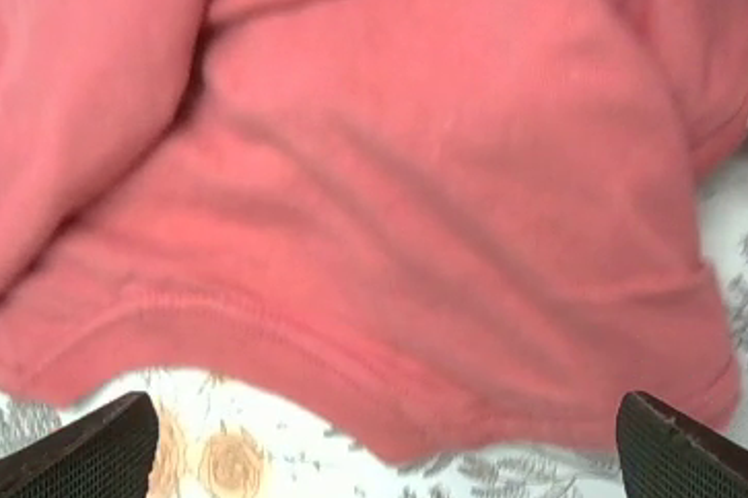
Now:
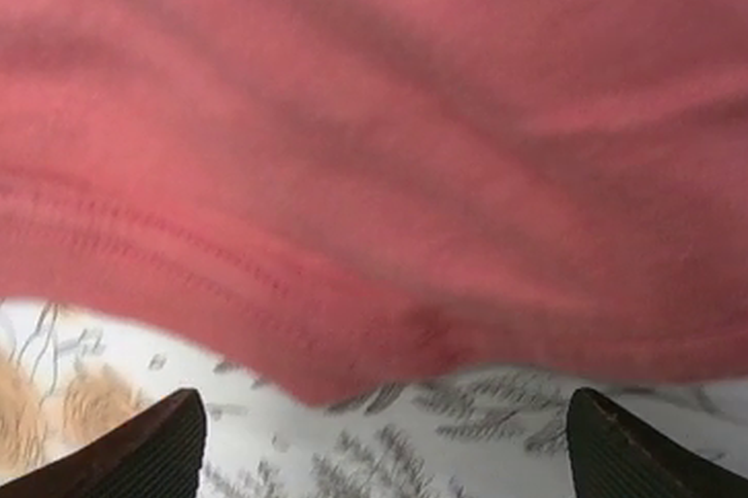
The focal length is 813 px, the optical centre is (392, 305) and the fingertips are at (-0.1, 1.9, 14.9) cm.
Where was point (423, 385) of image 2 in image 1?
[466, 459]
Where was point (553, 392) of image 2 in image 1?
[551, 470]
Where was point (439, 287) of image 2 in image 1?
[489, 383]
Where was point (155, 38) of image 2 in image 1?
[338, 216]
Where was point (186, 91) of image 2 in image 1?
[349, 250]
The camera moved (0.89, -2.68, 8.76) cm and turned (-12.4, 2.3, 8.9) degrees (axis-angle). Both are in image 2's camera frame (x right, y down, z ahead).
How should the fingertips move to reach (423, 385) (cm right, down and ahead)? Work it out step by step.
In image 1: (466, 459)
Lens distortion: small
Without the rotation = (466, 459) rotated by (12.4, -2.3, -8.9) degrees = (441, 271)
Shift in y = 271 - 385 = -114 px
Pixels from centre = 271 - 305 = -34 px
Depth = (focal length · move down - pixels from centre · move ahead) / shift = (813 · (-2.68) - (-34) · 8.76) / (-114) = (-2178.84 - (-297.84)) / (-114) = -1881 / (-114) = 16.5 cm
Right of the camera = (x - centre x) · depth / focal length = (423 - 392) · 16.5 / 813 = 0.6 cm
Down from the camera = (y - centre y) · depth / focal length = (385 - 305) · 16.5 / 813 = 1.6 cm
From the fingertips = (right, down, depth) - fingertips = (0.6, 1.6, 16.5) - (-0.1, 1.9, 14.9) = (0.7, -0.3, 1.6) cm
Would the fingertips close on that exact spot? maybe
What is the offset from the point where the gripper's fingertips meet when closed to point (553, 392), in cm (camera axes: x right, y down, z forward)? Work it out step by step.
In image 1: (551, 470)
Lens distortion: small
Without the rotation = (551, 470) rotated by (12.4, -2.3, -8.9) degrees = (525, 269)
Shift in y = 269 - 392 = -123 px
Pixels from centre = 269 - 305 = -36 px
Depth = (focal length · move down - pixels from centre · move ahead) / shift = (813 · (-2.68) - (-36) · 8.76) / (-123) = (-2178.84 - (-315.36)) / (-123) = -1863.48 / (-123) = 15.2 cm
Right of the camera = (x - centre x) · depth / focal length = (553 - 392) · 15.2 / 813 = 3.0 cm
Down from the camera = (y - centre y) · depth / focal length = (392 - 305) · 15.2 / 813 = 1.6 cm
From the fingertips = (right, down, depth) - fingertips = (3.0, 1.6, 15.2) - (-0.1, 1.9, 14.9) = (3.1, -0.3, 0.3) cm
Would the fingertips close on that exact spot? maybe
